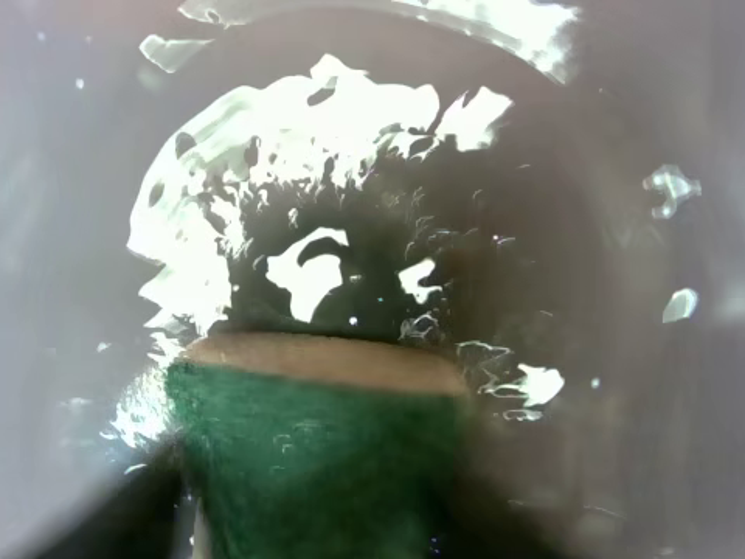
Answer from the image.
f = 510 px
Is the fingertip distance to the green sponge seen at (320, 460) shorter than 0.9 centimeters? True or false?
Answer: false
